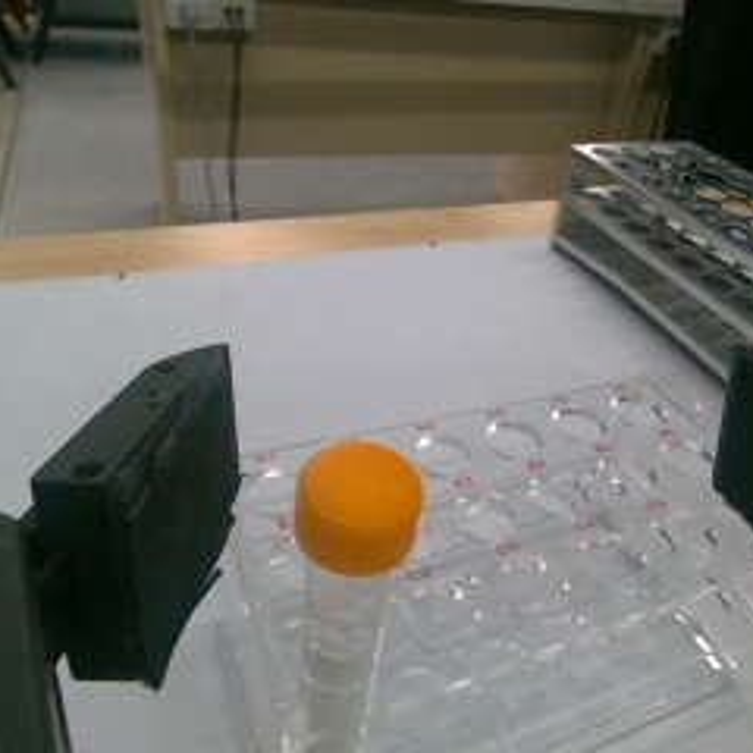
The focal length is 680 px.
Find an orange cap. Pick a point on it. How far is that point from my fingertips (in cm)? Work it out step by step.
Where the fingertips would meet: pixel (470, 415), depth ≈ 11.2 cm
Orange cap: pixel (359, 484), depth ≈ 11.0 cm
Forward = object depth - fingertip depth = 11.0 - 11.2 = -0.2 cm
Right of the fingertips ≈ -1.8 cm
Down from the fingertips ≈ 1.1 cm
Straight-line distance = √(forward² + right² + down²) = √((-0.2)² + (-1.8)² + 1.1²) = 2.1 cm
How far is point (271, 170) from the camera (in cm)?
240.6
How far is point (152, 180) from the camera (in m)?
2.272
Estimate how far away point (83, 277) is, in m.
0.378
